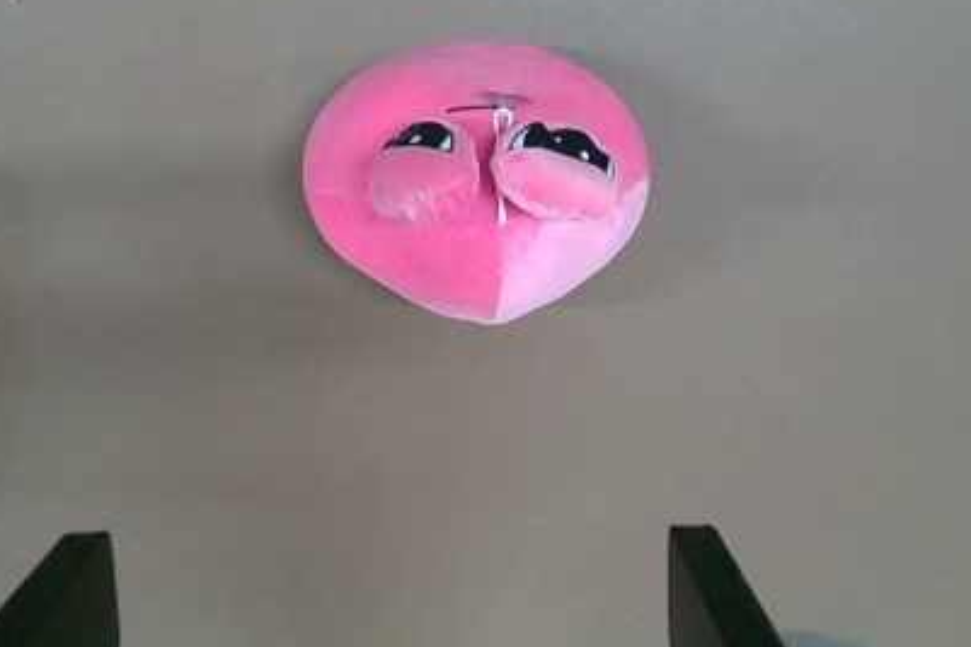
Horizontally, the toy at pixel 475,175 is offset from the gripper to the right.
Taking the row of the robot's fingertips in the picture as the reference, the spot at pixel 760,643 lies below it.
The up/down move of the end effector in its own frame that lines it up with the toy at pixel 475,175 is 4.3 centimetres up.
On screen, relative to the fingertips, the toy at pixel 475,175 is higher.
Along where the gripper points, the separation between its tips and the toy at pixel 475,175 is 25.5 centimetres.
